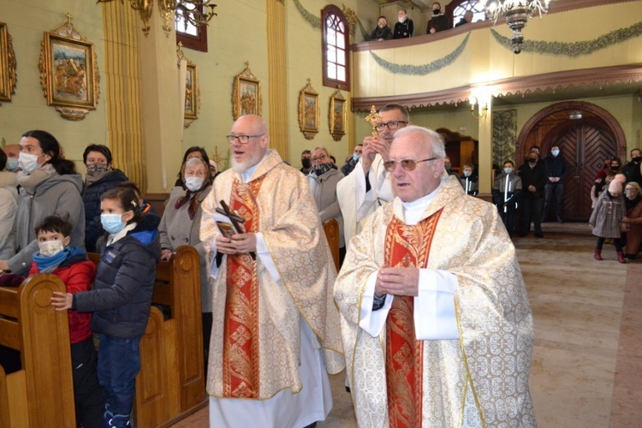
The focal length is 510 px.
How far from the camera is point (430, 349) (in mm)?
2045

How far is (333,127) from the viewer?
12.9 meters

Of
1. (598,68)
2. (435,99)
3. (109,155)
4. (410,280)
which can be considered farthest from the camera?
(435,99)

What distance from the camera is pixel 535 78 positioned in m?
10.9

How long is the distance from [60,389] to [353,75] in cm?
1219

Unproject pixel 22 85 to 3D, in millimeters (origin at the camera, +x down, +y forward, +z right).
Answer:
(-1598, 6355, -3700)

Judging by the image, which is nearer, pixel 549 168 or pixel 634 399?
pixel 634 399

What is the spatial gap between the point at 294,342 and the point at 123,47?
611 centimetres

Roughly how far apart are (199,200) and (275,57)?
795cm

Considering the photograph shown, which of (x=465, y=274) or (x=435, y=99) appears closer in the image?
(x=465, y=274)

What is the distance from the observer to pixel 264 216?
2887mm

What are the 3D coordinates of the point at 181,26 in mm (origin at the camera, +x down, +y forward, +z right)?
(-3254, 8875, -2409)

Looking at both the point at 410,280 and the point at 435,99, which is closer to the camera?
the point at 410,280

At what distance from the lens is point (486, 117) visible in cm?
1159

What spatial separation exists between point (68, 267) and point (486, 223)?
210cm

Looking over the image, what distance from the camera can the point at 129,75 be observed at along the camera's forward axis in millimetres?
7348

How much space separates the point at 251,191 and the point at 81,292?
3.36ft

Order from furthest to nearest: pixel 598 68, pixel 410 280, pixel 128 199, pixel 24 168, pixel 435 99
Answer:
pixel 435 99
pixel 598 68
pixel 24 168
pixel 128 199
pixel 410 280

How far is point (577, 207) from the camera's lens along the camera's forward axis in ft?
47.6

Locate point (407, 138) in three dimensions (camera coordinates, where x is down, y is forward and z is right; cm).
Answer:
(-31, 212, 36)

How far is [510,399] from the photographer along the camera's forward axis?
1.93 meters

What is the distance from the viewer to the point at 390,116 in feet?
9.81

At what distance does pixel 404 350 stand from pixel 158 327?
1.64 m
